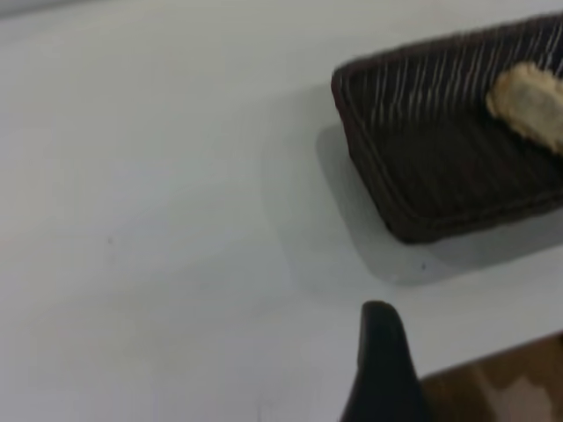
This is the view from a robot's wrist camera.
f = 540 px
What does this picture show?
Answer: A dark basket holding a pale tan item sits on a white surface, with a dark gripper finger at the bottom edge.
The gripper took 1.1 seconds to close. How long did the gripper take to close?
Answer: 1.1 seconds
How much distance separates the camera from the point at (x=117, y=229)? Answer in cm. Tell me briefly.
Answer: Looks like 52.3 cm.
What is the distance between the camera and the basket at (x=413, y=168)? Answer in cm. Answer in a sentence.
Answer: It's 54.5 cm away.
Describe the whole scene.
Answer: A white tabletop fills most of the view, with a dark, open basket at the upper right that has a pale tan, bread-like item inside. A blurry dark gripper finger pokes in from the bottom, and a brown area shows beyond the table's edge at the lower right.
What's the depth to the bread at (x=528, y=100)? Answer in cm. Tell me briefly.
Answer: 52.6 cm.
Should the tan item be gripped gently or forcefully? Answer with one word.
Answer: Gently
